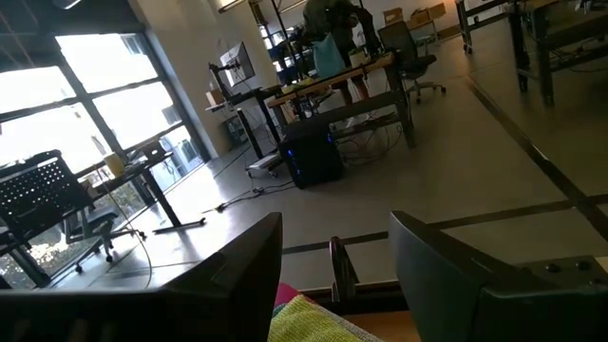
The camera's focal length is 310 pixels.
1. What left-right and up-down translation of the end effector aligns it with the lime green towel at pixel <309, 321>, leaving depth alone, in inches?
0.4 in left, 3.9 in down
2. What is the projected distance from the fingertips to the lime green towel at pixel <309, 321> along the approach direction, in inches?
2.0 in
